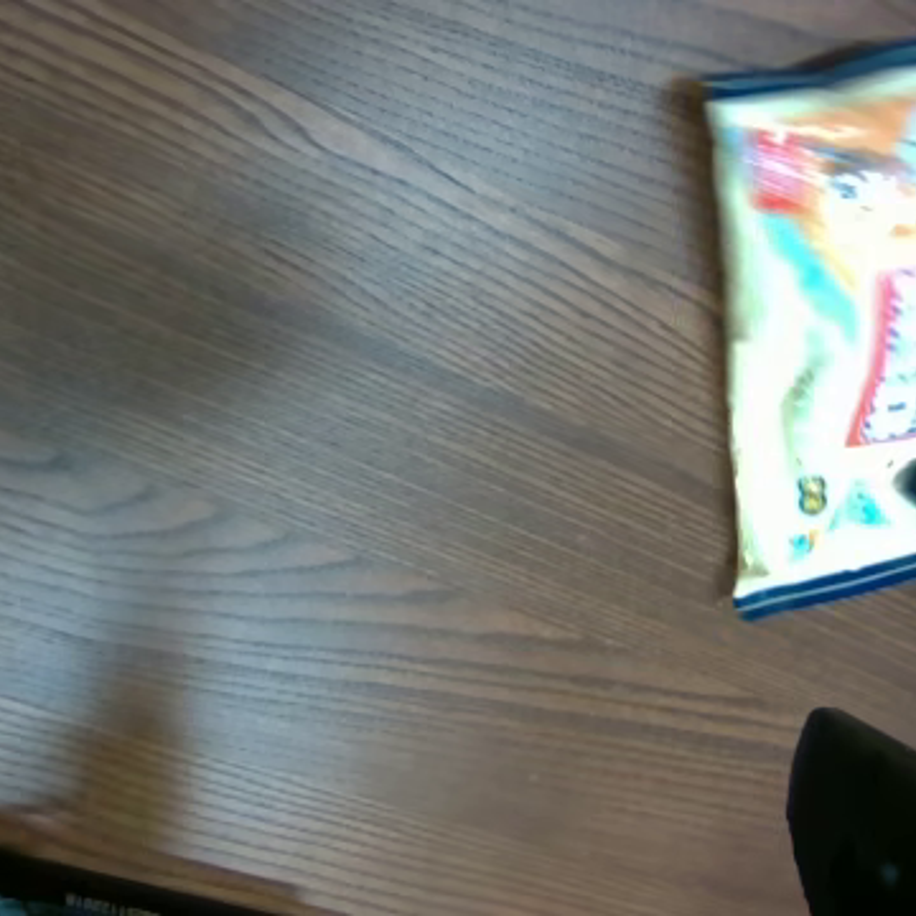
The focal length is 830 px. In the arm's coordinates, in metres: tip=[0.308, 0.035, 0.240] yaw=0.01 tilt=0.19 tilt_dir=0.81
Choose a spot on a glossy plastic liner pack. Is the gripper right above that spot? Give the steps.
Glossy plastic liner pack: at (886, 151)
Spot straight below the gripper: (266, 349)
Offset right in the image ≈ 0.252 m
Offset up in the image ≈ 0.079 m
Image right, in the arm's axes = (cos(yaw), sin(yaw)) = (cos(0.01), sin(0.01)) = (1.000, 0.010)
Image up, in the arm's axes = (-sin(yaw), cos(yaw)) = (-0.010, 1.000)
Move = offset right × image right + offset up × image up = 0.252 × (1.000, 0.010) + 0.079 × (-0.010, 1.000) = (0.251, 0.082) m
Target = tip + move = (0.308, 0.035) + (0.251, 0.082) = (0.559, 0.117) m
Distance to move = √(0.251² + 0.082²) = 0.264 m
Lined up (within 0.02 m)? 0.264 ≥ 0.02, so no
